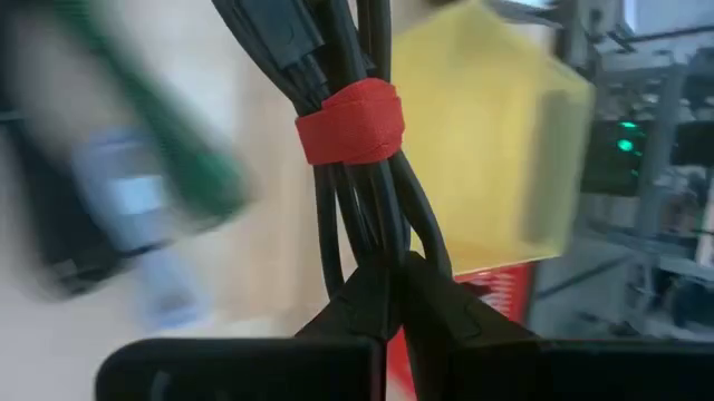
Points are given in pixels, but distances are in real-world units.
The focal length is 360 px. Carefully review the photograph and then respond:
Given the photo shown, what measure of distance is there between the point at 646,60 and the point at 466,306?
3.264 meters

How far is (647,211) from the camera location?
2403mm

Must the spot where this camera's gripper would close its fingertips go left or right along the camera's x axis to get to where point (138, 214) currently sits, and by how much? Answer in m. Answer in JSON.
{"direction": "left", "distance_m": 0.112}

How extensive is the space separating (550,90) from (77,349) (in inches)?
17.91

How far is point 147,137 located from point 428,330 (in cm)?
16.8

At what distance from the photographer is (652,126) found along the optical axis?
220.7cm

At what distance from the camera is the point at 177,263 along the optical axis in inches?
7.89

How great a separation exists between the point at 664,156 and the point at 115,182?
2834 mm

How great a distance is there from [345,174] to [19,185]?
153 millimetres

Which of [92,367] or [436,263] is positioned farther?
[92,367]

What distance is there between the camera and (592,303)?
3.479 meters

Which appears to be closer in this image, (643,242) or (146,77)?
(146,77)

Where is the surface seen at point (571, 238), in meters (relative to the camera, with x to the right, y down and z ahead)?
(1.711, 0.297, 2.895)

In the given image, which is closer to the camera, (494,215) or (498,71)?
(498,71)

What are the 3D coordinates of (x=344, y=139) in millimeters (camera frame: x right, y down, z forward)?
(-4, -15, 89)

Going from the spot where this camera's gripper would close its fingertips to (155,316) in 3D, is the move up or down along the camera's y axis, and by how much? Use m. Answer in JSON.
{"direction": "down", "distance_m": 0.044}

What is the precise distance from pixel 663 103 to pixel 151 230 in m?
2.919

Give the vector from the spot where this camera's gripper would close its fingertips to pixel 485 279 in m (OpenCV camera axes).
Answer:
(0.122, 0.062, 0.270)

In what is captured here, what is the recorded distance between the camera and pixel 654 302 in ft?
13.438

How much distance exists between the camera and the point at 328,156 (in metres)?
0.092

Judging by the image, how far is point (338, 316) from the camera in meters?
0.066

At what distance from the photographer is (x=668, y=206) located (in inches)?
92.24

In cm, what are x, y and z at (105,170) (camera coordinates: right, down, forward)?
(-11.2, -1.4, 15.9)

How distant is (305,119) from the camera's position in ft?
0.297

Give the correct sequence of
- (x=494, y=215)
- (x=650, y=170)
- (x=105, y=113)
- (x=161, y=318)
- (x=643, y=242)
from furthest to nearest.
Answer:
1. (x=643, y=242)
2. (x=650, y=170)
3. (x=494, y=215)
4. (x=161, y=318)
5. (x=105, y=113)

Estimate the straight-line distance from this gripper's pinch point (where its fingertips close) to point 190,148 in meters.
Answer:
0.133

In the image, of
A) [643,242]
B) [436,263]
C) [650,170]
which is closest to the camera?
[436,263]
